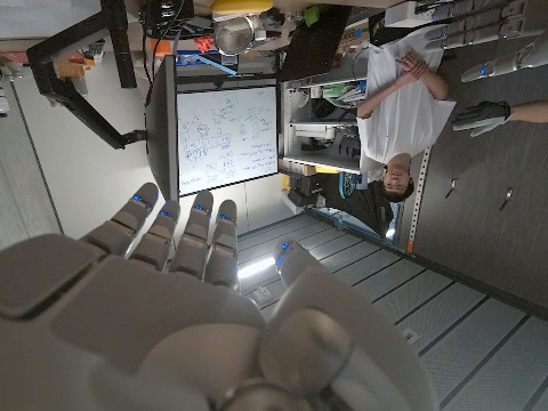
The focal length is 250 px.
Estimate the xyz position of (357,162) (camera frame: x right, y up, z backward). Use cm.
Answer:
(68.1, 33.1, -228.6)

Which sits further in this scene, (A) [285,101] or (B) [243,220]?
(B) [243,220]

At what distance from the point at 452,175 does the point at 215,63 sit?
6.191ft

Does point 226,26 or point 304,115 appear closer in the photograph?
point 226,26

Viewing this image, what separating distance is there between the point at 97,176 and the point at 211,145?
3.261 feet

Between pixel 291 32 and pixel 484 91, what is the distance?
1.50 meters

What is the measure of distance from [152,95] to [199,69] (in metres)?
1.46

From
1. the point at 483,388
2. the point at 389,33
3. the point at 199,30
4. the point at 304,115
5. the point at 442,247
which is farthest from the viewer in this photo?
the point at 304,115

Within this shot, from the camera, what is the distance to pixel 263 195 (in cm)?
293.6

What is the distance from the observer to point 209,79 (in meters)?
2.05

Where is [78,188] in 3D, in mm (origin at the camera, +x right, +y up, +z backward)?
(-1613, 128, -1853)

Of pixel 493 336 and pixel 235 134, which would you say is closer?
pixel 493 336

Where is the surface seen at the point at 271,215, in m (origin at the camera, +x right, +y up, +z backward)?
(-0.058, -0.111, -3.095)

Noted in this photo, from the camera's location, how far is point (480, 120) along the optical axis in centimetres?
131.1

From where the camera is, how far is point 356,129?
229.2cm

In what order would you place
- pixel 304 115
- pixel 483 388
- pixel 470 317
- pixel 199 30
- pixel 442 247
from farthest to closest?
1. pixel 304 115
2. pixel 442 247
3. pixel 470 317
4. pixel 483 388
5. pixel 199 30

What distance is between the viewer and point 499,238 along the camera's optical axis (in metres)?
2.00

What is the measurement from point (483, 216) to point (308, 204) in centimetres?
140.4

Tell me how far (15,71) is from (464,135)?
265.1 centimetres

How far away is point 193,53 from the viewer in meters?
1.38

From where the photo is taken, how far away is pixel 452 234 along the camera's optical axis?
7.346ft

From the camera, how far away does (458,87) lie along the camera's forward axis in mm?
2014

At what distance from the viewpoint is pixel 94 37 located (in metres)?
0.51
